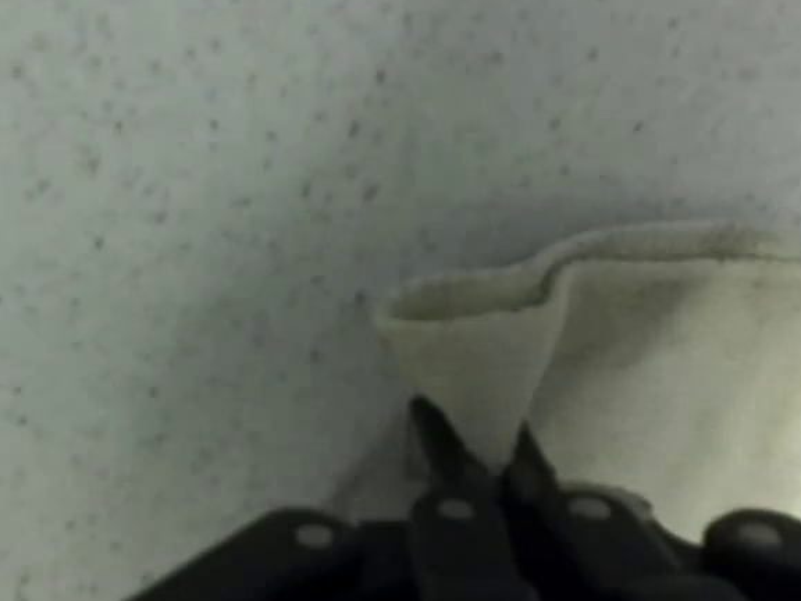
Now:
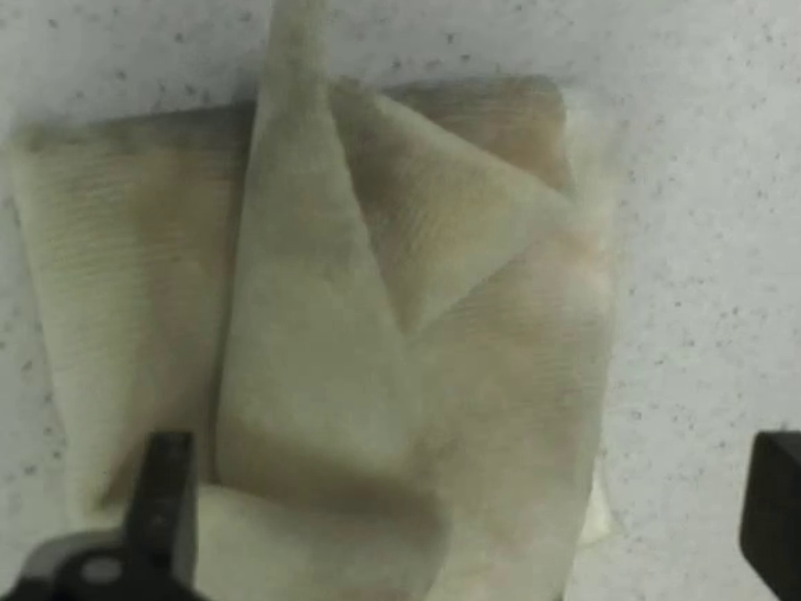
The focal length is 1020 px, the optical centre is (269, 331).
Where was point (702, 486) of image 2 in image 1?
out of view
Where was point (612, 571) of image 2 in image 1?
out of view
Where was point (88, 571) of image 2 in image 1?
on the gripper
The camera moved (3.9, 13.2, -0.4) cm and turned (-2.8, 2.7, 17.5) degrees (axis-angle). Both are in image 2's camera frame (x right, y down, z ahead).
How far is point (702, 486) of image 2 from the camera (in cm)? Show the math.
Same point in image 1: out of view, so can't triangulate
Depth ~ 32.6 cm
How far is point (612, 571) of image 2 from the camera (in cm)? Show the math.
Same point in image 1: out of view, so can't triangulate
Depth ~ 31.1 cm
